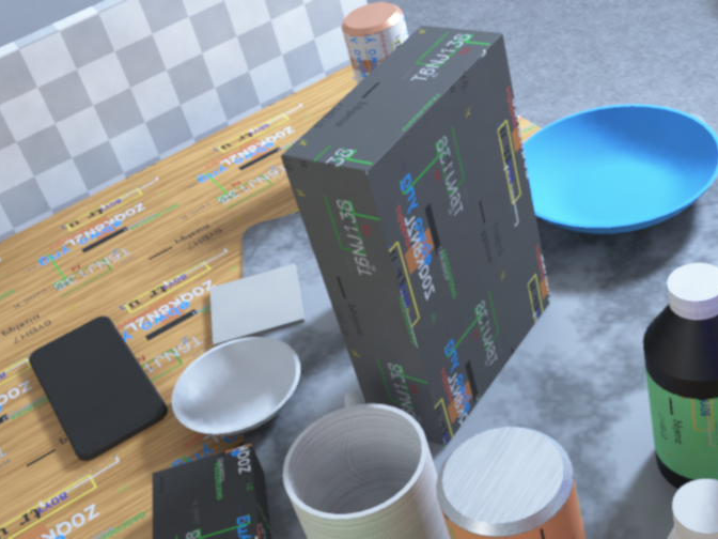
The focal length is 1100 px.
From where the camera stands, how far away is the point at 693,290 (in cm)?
56.0

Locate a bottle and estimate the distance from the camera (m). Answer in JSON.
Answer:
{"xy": [697, 374], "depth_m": 0.567}

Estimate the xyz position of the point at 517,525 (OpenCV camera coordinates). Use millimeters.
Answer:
(72, 116, 495)

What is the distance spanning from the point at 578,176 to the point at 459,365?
26.2 centimetres

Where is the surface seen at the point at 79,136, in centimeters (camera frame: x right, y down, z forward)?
(-27.7, -13.2, 109.6)

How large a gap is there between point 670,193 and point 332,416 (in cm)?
35.8

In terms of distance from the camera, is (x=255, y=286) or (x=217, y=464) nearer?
(x=217, y=464)

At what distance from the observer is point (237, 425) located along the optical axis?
30.00 inches

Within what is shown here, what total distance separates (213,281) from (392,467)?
300mm

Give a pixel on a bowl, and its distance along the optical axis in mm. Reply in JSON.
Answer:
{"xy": [620, 167], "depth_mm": 885}

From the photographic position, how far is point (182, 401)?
77.8cm

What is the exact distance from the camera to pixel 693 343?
0.566 metres

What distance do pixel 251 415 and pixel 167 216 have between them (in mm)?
301

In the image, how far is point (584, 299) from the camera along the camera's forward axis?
780 millimetres

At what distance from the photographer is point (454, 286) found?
67.1 cm

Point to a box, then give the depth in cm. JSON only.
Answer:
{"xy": [425, 225], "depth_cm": 63.0}

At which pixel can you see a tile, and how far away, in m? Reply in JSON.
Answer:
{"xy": [255, 305], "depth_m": 0.862}

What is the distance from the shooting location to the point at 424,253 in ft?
2.086

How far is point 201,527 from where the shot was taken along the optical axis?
66.3cm
